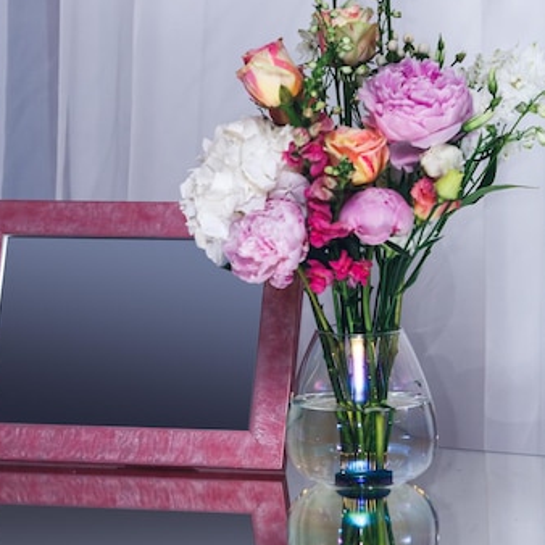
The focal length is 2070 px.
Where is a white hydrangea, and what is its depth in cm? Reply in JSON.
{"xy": [236, 179], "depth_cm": 170.0}
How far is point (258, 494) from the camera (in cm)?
181.6
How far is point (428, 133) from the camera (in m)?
1.685
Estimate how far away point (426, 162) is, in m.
1.692
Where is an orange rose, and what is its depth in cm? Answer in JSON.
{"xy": [270, 74], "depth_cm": 171.5}
